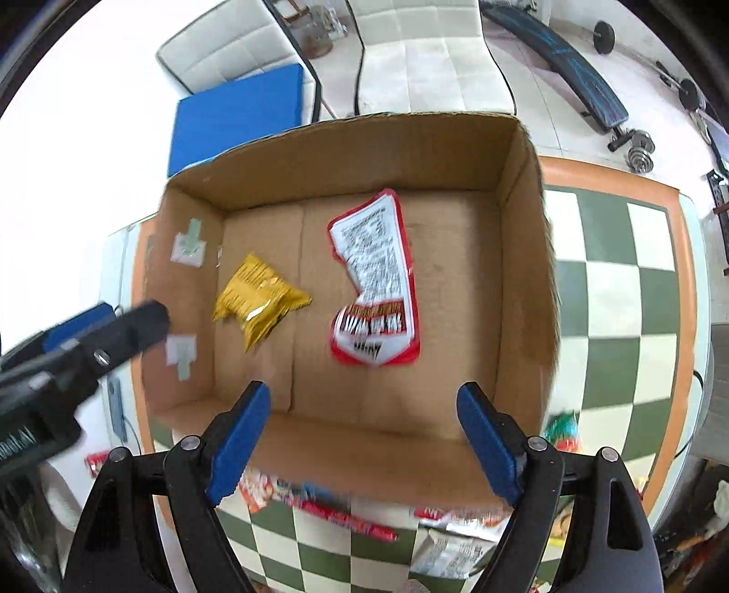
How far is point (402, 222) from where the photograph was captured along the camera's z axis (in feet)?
0.816

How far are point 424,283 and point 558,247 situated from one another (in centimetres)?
14.5

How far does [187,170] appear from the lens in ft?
0.721

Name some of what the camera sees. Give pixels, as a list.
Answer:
- checkered tablecloth [615, 292]

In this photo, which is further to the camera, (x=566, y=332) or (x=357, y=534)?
(x=357, y=534)

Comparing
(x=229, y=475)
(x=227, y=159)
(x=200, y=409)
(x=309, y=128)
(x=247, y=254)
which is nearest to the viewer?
(x=229, y=475)

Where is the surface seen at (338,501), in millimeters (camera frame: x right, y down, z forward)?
(-28, 229, 280)

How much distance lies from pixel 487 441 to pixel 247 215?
1.132 feet

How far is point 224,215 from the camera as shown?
1.077 feet

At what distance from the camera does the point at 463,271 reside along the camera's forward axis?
245 millimetres

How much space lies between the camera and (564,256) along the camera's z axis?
0.733 feet

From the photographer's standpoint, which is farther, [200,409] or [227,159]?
[200,409]

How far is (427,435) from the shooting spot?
0.246m

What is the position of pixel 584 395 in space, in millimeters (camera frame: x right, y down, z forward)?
(226, 88, 210)

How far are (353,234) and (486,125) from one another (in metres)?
0.159

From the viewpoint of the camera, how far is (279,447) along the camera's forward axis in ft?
0.708

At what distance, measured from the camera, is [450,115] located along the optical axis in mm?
147

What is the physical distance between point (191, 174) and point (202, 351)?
206 mm
